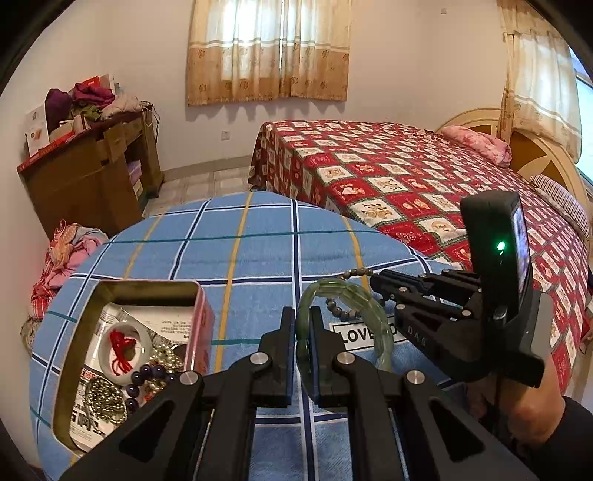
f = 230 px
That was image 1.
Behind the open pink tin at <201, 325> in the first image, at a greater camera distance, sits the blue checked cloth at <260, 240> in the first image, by 5.0 inches.
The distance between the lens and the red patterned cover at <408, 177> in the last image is 20.9 inches.
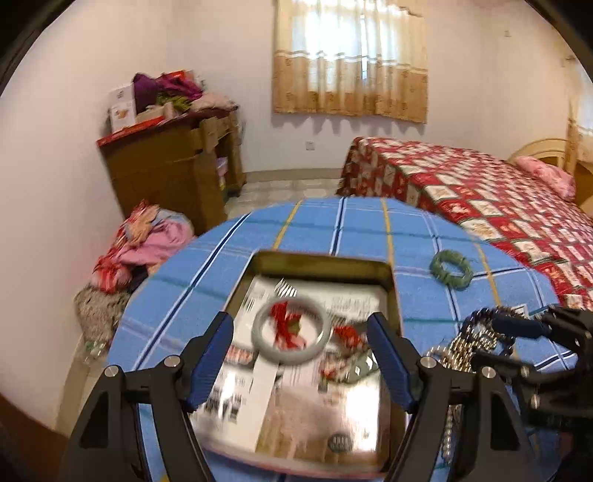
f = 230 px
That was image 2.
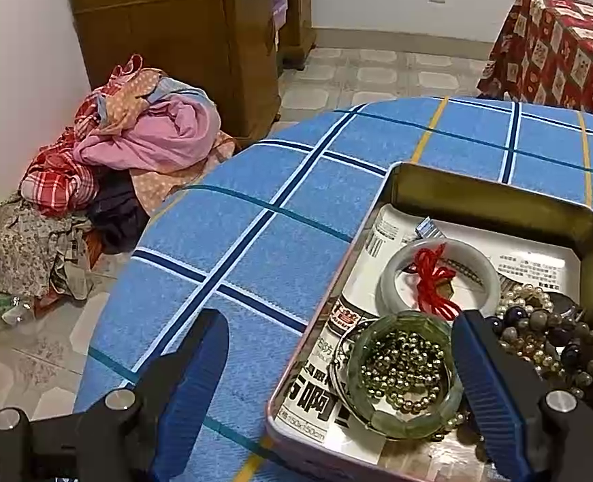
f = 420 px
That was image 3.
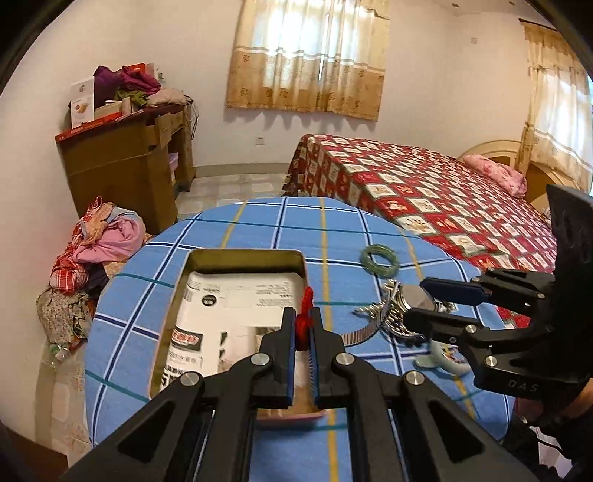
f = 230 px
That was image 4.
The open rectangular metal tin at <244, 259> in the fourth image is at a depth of 11.3 inches.
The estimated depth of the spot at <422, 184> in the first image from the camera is 20.1 inches.
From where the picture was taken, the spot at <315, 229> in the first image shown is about 12.5 inches away.
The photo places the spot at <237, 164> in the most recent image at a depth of 83.4 inches.
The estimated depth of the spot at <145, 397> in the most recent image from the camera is 5.6 inches.
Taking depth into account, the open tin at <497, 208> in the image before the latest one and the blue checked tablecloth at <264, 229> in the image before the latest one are 6.3 inches apart.
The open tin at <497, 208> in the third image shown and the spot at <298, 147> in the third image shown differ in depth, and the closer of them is the open tin at <497, 208> in the third image shown.
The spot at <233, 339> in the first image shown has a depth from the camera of 8.1 inches.
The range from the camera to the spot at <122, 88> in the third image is 38.7 inches.
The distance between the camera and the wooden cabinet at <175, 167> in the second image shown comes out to 36.2 inches.
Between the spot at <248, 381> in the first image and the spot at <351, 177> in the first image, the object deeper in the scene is the spot at <351, 177> in the first image.
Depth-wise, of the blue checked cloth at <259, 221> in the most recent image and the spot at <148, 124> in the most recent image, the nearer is the blue checked cloth at <259, 221> in the most recent image.
